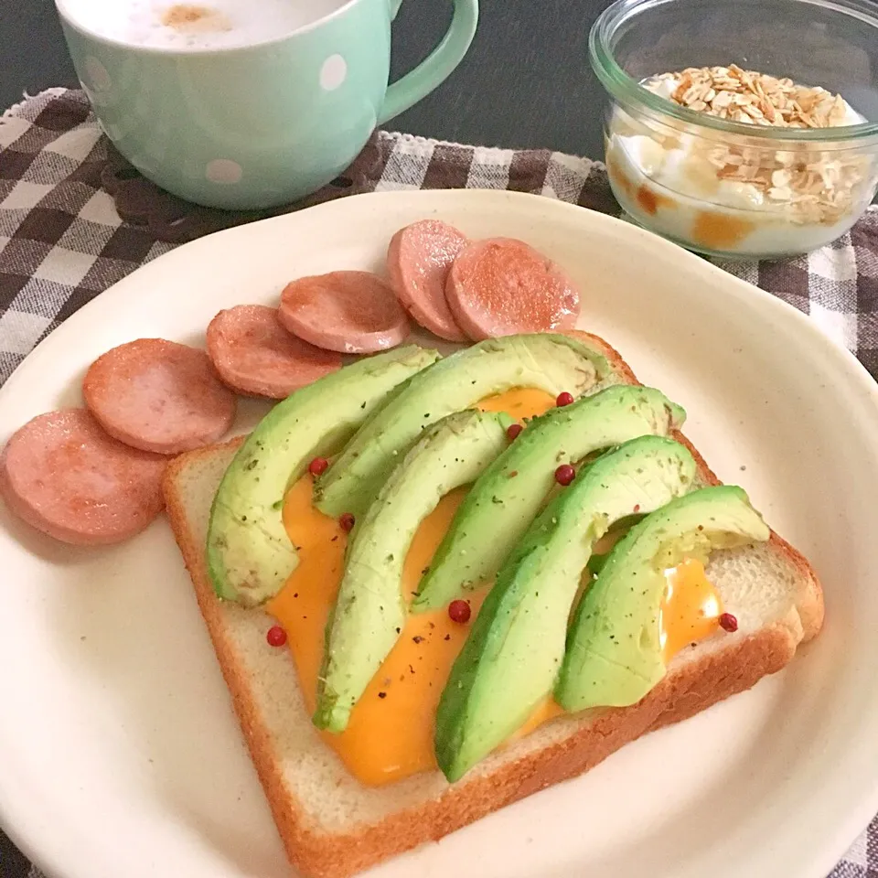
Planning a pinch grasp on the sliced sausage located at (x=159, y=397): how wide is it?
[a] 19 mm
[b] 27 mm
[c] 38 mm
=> [c]
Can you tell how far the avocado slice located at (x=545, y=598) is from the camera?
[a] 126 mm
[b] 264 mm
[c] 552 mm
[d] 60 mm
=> [b]
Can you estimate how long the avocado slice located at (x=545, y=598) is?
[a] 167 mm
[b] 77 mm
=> [b]
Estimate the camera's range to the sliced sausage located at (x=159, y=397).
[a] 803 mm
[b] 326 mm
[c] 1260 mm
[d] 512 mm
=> [b]
